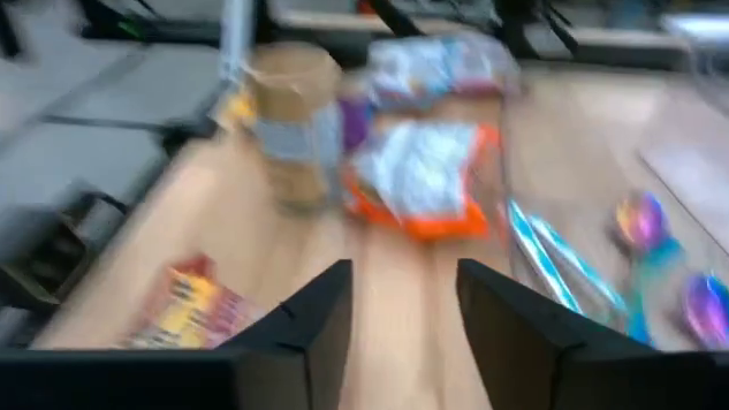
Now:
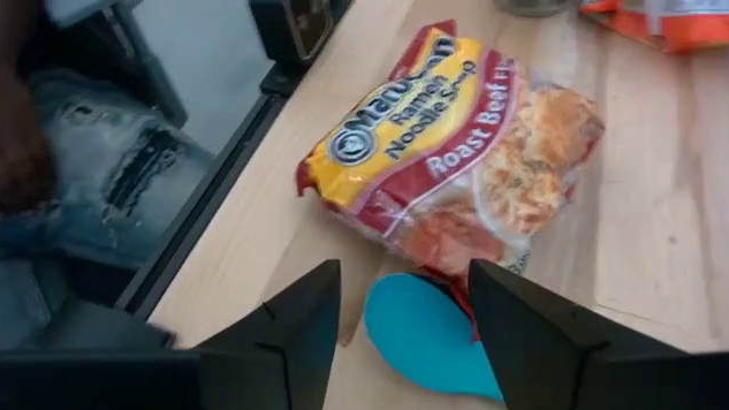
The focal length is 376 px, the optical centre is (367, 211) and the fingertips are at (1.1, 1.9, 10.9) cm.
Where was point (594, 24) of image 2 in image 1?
[358, 222]
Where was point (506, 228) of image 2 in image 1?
out of view
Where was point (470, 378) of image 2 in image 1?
out of view
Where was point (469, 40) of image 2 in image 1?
[205, 283]
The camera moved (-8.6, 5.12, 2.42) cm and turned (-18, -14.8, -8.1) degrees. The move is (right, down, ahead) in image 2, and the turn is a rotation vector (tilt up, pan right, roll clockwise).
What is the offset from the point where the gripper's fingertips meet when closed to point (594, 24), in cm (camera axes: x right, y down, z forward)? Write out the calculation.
Same point in image 1: (358, 222)
Lens distortion: small
Without the rotation = (358, 222) rotated by (18, 14.8, 8.1) degrees = (466, 105)
Shift in x = 466 − 594 = -128 px
Pixels from centre = 466 − 367 = 99 px
Depth = (focal length × move right − pixels from centre × move ahead) ÷ shift = (376 × (-8.6) − 99 × 2.42) ÷ (-128) = (-3233.6 − 239.58) ÷ (-128) = -3473.18 ÷ (-128) = 27.1 cm
Right of the camera ≈ 16.6 cm
Down from the camera ≈ -13.6 cm
Offset = (right, down, depth) − fingertips = (16.6, -13.6, 27.1) − (1.1, 1.9, 10.9) = (15.5, -15.5, 16.2) cm
Is that point where the fingertips would close? no
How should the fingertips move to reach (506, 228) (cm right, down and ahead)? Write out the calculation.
Same point in image 1: out of view, so can't triangulate
Depth by eye ≈ 15.8 cm
Right of the camera = (x − centre x) × depth ÷ focal length = (506 − 367) × 15.8 ÷ 376 = 5.8 cm
Down from the camera = (y − centre y) × depth ÷ focal length = (228 − 211) × 15.8 ÷ 376 = 0.7 cm
Offset = (right, down, depth) − fingertips = (5.8, 0.7, 15.8) − (1.1, 1.9, 10.9) = (4.7, -1.2, 4.9) cm
Is that point where the fingertips would close? no
